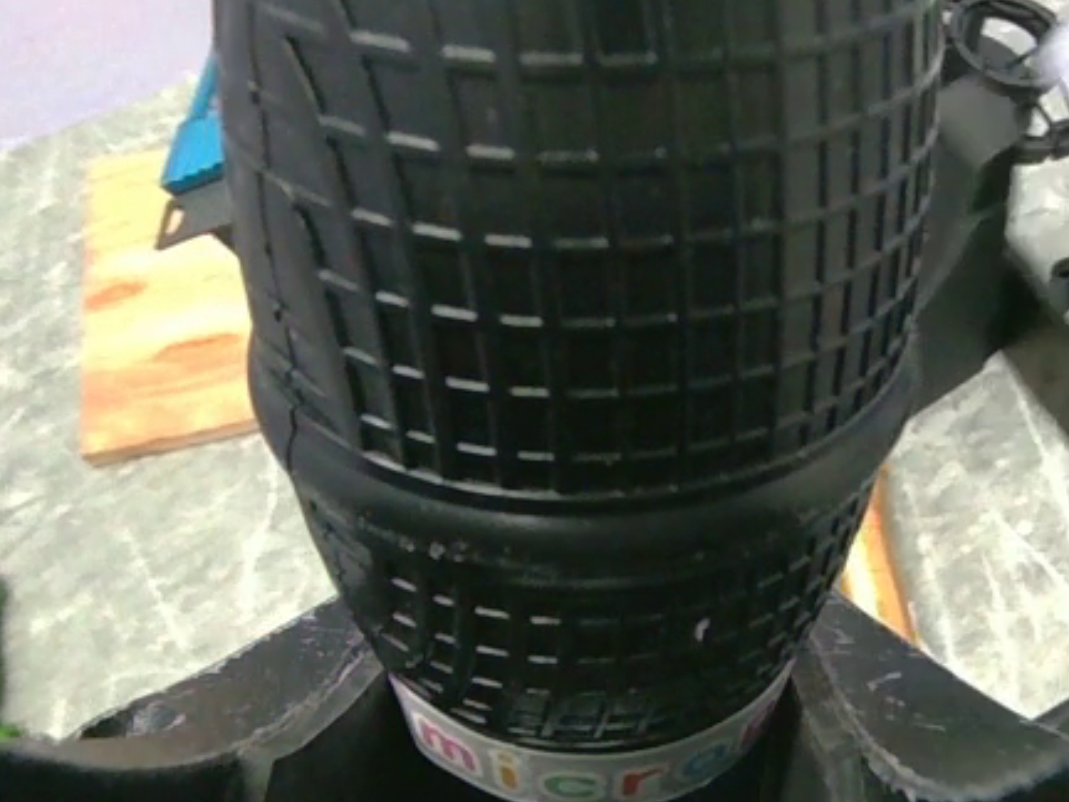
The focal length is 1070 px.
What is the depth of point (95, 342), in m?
0.612
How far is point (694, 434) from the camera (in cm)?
6.5
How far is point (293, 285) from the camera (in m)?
0.062
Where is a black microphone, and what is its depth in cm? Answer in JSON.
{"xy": [580, 28], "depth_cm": 5.1}
